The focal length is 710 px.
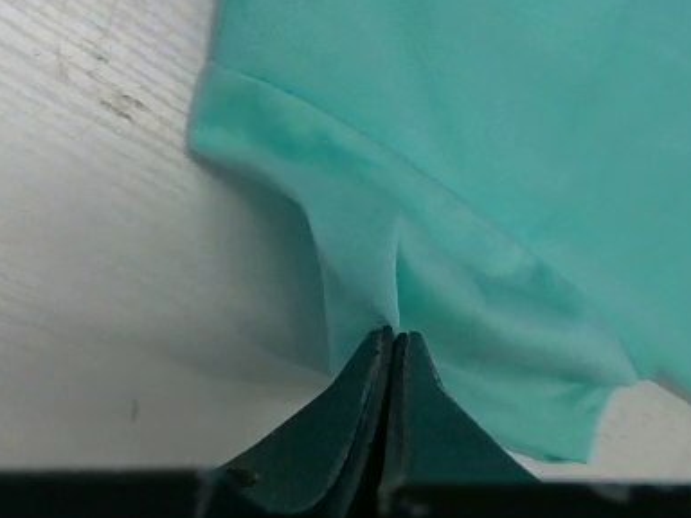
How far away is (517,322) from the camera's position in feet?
0.732

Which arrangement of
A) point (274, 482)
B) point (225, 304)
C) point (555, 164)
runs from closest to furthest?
point (274, 482)
point (225, 304)
point (555, 164)

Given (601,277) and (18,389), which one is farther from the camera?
(601,277)

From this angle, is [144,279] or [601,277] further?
[601,277]

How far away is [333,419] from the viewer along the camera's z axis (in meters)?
0.095

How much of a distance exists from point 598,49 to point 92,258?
177 mm

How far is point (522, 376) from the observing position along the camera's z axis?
235mm

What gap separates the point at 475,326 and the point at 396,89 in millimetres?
76

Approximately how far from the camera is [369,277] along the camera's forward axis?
0.192 metres

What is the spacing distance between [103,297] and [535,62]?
0.498 feet

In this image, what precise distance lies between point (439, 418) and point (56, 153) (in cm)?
13.1

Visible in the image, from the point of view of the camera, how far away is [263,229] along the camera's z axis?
20.4cm

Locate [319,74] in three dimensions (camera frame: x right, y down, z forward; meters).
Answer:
(-0.007, -0.052, 0.204)

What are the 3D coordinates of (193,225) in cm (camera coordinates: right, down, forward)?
(-4.1, -0.9, 19.7)

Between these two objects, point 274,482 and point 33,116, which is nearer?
point 274,482

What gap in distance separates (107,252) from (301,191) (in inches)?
2.07

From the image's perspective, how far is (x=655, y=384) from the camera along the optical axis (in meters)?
0.267

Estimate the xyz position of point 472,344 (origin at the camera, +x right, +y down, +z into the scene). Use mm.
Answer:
(40, 27, 220)

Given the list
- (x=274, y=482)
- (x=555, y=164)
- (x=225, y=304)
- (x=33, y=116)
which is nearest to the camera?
(x=274, y=482)

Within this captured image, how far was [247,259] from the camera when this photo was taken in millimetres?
204

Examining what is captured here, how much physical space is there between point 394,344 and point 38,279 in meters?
0.101

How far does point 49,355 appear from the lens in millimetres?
188

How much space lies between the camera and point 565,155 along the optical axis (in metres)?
0.239
